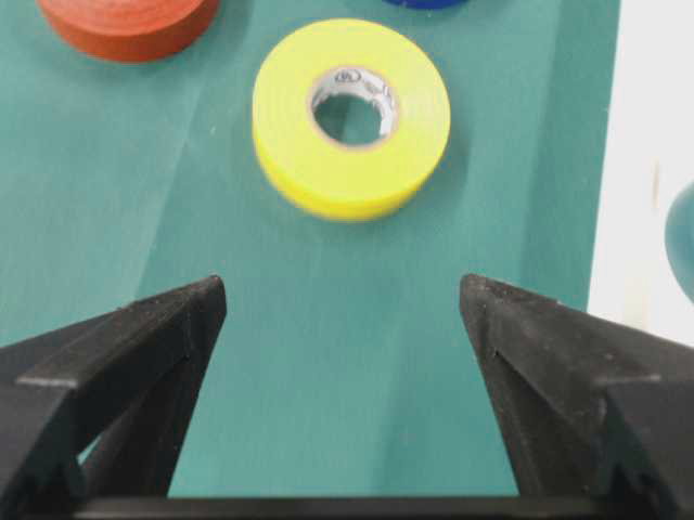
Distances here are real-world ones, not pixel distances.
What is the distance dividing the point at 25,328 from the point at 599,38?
264mm

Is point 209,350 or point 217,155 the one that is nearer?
point 209,350

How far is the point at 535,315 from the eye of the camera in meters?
0.117

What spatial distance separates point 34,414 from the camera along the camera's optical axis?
0.268 feet

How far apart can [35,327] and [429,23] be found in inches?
7.85

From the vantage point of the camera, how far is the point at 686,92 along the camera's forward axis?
30.6 cm

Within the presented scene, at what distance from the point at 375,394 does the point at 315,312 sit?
0.037 metres

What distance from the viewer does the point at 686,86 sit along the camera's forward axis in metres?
0.307

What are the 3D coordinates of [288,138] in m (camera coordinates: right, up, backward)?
(-0.019, 0.048, -0.257)

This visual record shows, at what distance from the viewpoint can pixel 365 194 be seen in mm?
255

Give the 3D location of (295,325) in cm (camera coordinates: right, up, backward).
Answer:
(-1.7, -2.0, -25.7)

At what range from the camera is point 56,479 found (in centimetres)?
8.4

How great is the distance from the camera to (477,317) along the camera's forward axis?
144mm

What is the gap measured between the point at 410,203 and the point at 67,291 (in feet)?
0.431

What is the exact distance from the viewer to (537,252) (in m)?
0.279

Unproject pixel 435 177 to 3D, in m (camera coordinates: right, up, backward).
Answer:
(0.037, 0.037, -0.282)

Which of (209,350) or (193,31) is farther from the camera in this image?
(193,31)

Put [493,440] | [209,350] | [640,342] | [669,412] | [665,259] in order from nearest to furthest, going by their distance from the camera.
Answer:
[669,412]
[640,342]
[209,350]
[493,440]
[665,259]

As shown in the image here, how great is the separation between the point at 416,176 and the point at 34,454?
199mm

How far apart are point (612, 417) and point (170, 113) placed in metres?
0.227

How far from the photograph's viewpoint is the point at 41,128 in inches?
10.40

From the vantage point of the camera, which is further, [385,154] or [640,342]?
[385,154]

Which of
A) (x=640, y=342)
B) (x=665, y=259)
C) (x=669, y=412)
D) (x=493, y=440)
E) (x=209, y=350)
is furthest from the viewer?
(x=665, y=259)
